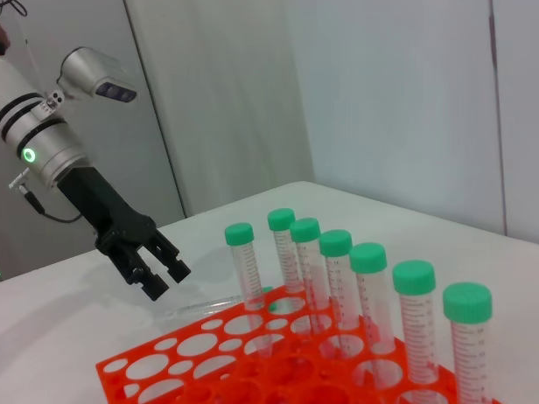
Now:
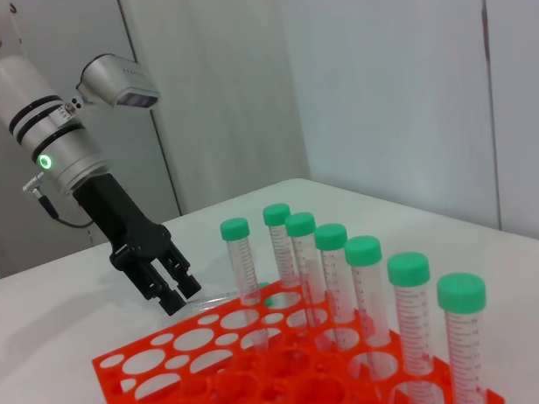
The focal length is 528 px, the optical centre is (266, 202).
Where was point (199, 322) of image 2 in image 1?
[202, 327]
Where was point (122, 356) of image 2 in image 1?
[125, 361]
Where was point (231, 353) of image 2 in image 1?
[234, 359]
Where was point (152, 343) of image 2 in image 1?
[156, 348]
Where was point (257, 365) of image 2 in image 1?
[261, 372]
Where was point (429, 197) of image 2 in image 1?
[434, 201]
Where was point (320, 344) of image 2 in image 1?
[324, 350]
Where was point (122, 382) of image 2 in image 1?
[126, 387]
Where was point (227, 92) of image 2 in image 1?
[233, 94]
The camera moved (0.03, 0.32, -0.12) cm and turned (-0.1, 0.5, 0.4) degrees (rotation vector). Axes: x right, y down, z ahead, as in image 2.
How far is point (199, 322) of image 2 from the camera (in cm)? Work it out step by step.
In image 1: (202, 327)
Lens distortion: small
Corrected for the turn = (202, 327) rotated by (0.1, -0.5, -0.4) degrees = (198, 327)
Disparity in y = 327 − 322 = 5 px, too small to triangulate
Depth by eye ≈ 40.7 cm
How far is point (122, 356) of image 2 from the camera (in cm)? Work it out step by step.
In image 1: (125, 361)
Lens distortion: small
Corrected for the turn = (125, 361) rotated by (0.1, -0.5, -0.4) degrees = (121, 361)
Disparity in y = 361 − 356 = 5 px, too small to triangulate
Depth by eye ≈ 38.5 cm
